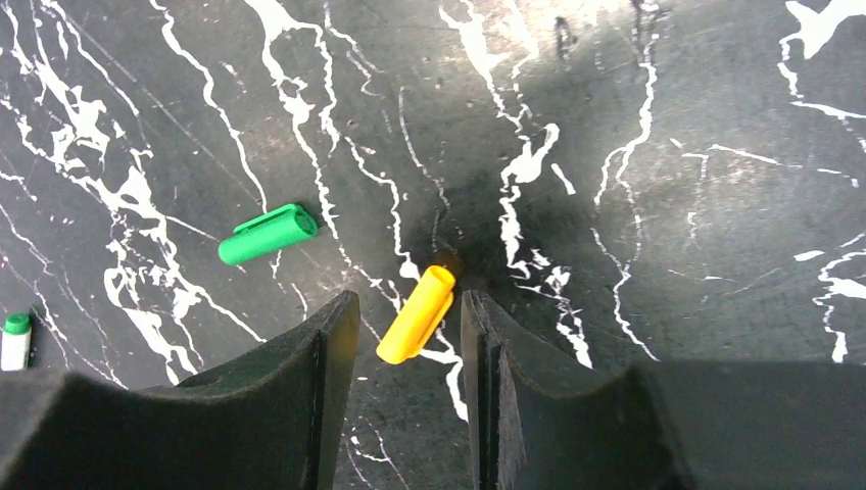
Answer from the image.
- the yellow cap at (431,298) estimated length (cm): 4
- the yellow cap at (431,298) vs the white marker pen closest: yellow cap
